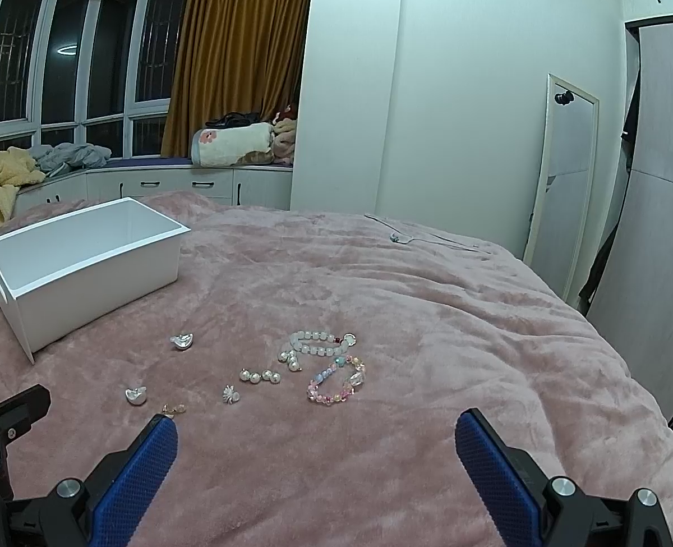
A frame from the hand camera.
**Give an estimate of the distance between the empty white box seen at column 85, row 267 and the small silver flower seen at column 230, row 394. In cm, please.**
24 cm

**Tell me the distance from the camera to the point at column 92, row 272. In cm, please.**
35 cm

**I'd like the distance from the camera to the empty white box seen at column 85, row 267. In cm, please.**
34 cm

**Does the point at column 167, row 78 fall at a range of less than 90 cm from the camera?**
No

